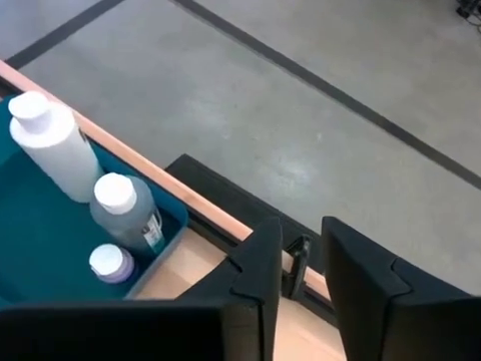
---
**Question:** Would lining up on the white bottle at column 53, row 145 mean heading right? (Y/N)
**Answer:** N.

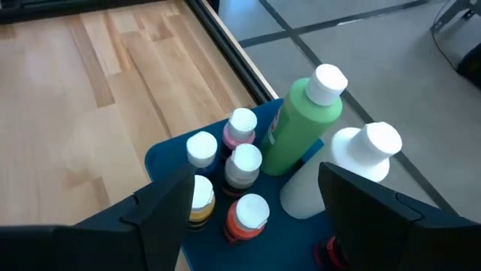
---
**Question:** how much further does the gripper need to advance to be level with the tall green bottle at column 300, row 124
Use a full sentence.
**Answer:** Looking down the gripper's axis, the fingertips are behind the tall green bottle at column 300, row 124 by 10.8 cm.

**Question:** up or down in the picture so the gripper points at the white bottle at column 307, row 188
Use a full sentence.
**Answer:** Going by the hand-eye camera, the hand must shift toward the white bottle at column 307, row 188 down.

